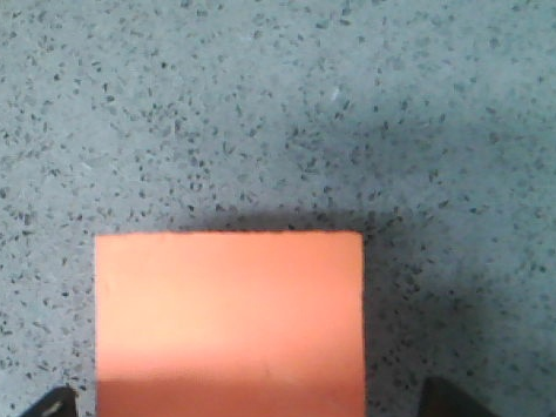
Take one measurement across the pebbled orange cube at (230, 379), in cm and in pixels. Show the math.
Physical size ≈ 5.7 cm
Edges: (97, 381), (363, 378)
Apparent size = √((363 - 97)² + (381 - 378)²) = 266 px
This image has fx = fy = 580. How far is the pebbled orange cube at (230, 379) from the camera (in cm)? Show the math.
Distance from the camera = focal length × physical size / apparent size = 580 × 5.7 / 266 = 12.4 cm
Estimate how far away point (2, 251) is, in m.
0.185
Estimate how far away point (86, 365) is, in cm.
18.2
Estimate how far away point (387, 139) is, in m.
0.194
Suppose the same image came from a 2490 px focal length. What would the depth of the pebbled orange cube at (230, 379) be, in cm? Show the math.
Distance from the camera = focal length × physical size / apparent size = 2490 × 5.7 / 266 = 53.4 cm
